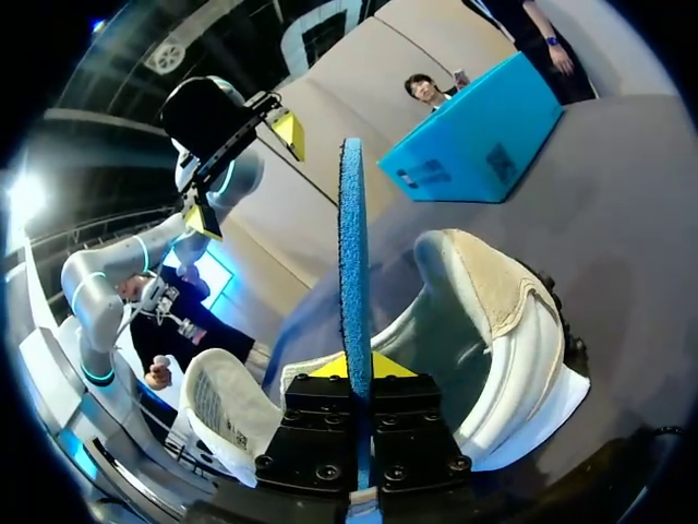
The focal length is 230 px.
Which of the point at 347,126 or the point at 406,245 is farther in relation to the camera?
the point at 347,126

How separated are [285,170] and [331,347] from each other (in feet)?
4.622

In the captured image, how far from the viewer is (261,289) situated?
1911mm

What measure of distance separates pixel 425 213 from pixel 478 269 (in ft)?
1.387

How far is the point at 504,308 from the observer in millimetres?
60

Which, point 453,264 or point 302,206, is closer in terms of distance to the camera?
point 453,264

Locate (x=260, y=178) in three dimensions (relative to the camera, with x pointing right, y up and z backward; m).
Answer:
(-0.205, 0.177, -0.393)

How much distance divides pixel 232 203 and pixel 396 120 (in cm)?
154.2

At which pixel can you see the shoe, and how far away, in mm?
(502, 318), 59 mm

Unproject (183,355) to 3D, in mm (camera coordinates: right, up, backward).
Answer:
(-788, -378, -717)

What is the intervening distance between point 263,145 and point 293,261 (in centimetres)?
96.7

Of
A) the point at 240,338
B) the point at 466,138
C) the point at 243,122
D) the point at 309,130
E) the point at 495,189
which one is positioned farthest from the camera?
the point at 309,130

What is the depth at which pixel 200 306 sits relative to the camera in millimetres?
859

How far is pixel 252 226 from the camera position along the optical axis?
1.723 metres

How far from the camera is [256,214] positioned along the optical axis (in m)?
1.647

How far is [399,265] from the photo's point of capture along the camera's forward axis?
0.392 meters

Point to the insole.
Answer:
[350,250]

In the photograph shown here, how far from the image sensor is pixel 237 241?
70.30 inches

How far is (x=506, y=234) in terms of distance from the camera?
22.2 cm
